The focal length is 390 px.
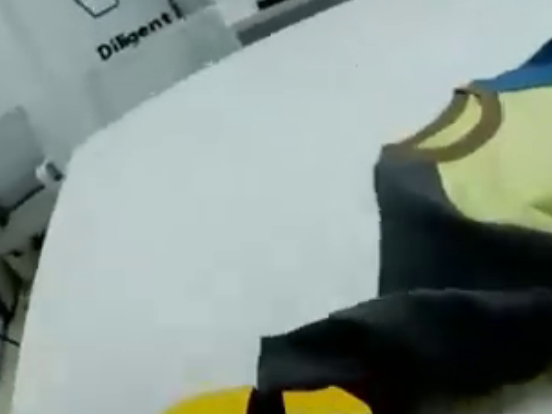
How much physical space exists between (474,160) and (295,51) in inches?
21.01

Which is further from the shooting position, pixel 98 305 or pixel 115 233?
pixel 115 233

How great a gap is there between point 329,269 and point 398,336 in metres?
0.108

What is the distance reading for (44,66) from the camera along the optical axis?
6.566ft

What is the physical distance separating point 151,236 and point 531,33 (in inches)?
20.81

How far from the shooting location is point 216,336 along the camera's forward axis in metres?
0.225

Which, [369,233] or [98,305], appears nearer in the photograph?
[369,233]

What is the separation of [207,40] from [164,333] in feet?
3.152

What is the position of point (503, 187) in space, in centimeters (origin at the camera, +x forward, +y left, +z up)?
(21.8, -14.8, 1.3)

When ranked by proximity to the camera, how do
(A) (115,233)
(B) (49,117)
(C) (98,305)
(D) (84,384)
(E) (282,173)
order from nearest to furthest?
1. (D) (84,384)
2. (C) (98,305)
3. (E) (282,173)
4. (A) (115,233)
5. (B) (49,117)

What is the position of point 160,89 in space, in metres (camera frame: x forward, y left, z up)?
(0.998, 0.315, 0.325)

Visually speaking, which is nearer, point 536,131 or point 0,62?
point 536,131

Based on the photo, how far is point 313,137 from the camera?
1.250ft

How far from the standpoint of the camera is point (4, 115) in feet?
5.375

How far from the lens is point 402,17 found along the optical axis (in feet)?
2.096

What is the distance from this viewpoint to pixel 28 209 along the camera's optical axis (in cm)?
171.4

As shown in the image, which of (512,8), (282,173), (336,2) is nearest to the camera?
(282,173)

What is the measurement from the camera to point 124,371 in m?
0.227

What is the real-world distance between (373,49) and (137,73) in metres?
0.691

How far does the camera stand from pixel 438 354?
0.128 meters

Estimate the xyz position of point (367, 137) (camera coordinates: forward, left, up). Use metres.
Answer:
(0.340, -0.084, 0.063)

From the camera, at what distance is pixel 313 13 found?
8.057ft

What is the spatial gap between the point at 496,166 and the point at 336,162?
137 millimetres
